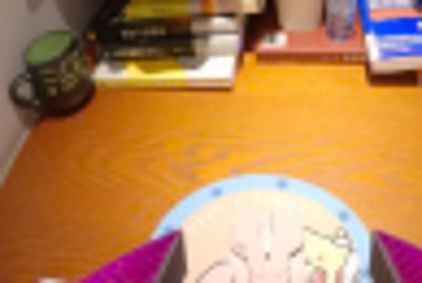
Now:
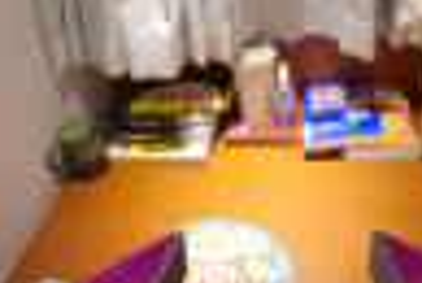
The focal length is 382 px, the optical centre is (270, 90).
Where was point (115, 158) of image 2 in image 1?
[103, 83]
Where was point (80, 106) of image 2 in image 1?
[55, 14]
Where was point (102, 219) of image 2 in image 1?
[86, 175]
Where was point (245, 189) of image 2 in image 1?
[293, 125]
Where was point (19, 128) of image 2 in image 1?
out of view
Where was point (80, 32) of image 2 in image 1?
out of view
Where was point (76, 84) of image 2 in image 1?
out of view
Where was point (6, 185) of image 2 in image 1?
out of view
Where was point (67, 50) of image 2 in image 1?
out of view
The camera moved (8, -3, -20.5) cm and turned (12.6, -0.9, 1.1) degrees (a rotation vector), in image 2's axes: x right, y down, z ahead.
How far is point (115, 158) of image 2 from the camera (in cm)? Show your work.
Same point in image 1: (103, 83)
Lens distortion: too large to triangulate
Estimated depth ≈ 72.9 cm
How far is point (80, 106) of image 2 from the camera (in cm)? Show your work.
Same point in image 1: (55, 14)
Lens distortion: too large to triangulate
Estimated depth ≈ 75.7 cm
